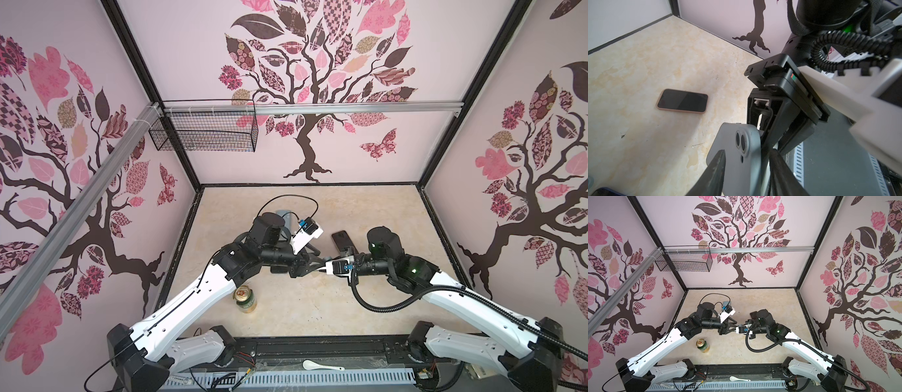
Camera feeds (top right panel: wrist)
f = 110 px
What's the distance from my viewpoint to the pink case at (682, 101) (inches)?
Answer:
14.9in
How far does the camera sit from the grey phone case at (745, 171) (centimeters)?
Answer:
9.6cm
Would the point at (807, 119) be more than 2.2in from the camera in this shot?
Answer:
Yep
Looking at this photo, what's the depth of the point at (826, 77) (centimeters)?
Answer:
8.8cm
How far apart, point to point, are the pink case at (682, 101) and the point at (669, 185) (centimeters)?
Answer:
21.9cm
